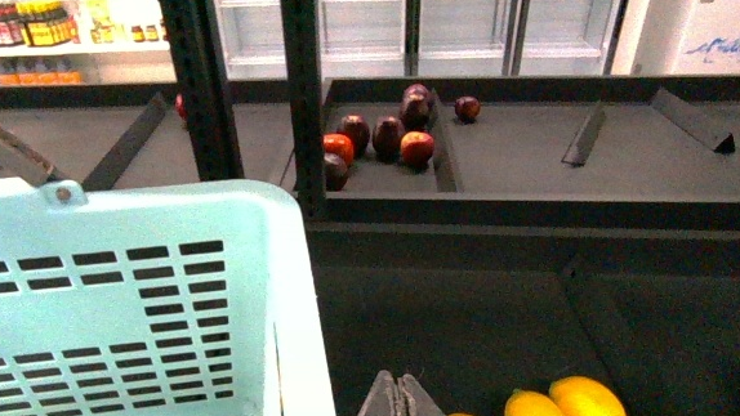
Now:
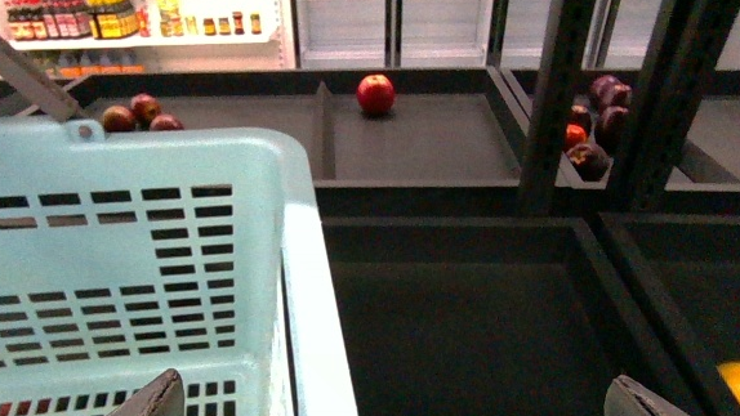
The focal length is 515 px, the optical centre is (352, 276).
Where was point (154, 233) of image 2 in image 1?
[142, 292]
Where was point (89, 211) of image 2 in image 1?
[72, 274]
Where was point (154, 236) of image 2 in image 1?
[142, 294]
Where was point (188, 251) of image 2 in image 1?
[180, 308]
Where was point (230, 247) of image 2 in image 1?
[223, 302]
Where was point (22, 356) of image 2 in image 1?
[11, 415]
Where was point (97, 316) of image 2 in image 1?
[87, 374]
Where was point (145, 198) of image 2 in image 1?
[130, 258]
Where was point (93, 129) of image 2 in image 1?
[72, 191]
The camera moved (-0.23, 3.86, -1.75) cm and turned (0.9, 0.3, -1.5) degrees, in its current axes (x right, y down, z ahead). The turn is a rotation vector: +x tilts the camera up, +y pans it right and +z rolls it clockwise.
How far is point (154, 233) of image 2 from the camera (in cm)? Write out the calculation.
Match in image 1: (142, 292)
Lens distortion: small
Corrected for the turn = (142, 292) rotated by (-0.9, -0.3, 1.5) degrees = (138, 295)
Shift in y = 295 - 233 = 62 px
Pixels from centre = 295 - 276 = 19 px
Depth = (focal length * move down - pixels from centre * move ahead) / shift = (515 * 3.86 - 19 * (-1.75)) / 62 = (1987.9 - (-33.25)) / 62 = 2021.15 / 62 = 32.6 cm
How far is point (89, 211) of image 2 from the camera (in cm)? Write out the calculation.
Match in image 1: (72, 274)
Lens distortion: small
Corrected for the turn = (72, 274) rotated by (-0.9, -0.3, 1.5) degrees = (69, 275)
Shift in y = 275 - 211 = 64 px
Pixels from centre = 275 - 276 = -1 px
Depth = (focal length * move down - pixels from centre * move ahead) / shift = (515 * 3.86 - (-1) * (-1.75)) / 64 = (1987.9 - 1.75) / 64 = 1986.15 / 64 = 31.0 cm
